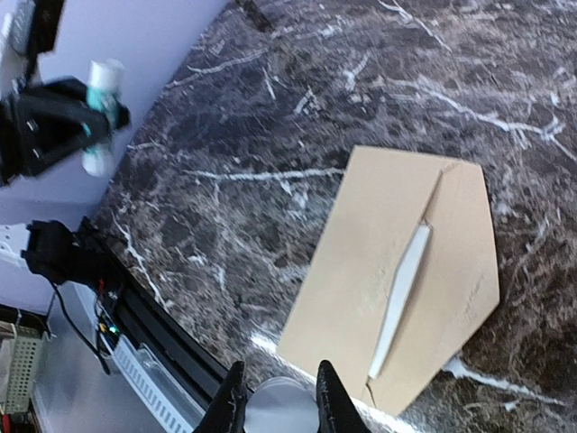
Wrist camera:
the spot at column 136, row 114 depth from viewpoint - 64 cm
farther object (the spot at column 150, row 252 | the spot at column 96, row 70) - the spot at column 150, row 252
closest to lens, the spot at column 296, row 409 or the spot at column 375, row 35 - the spot at column 296, row 409
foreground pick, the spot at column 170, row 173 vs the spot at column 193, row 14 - the spot at column 170, row 173
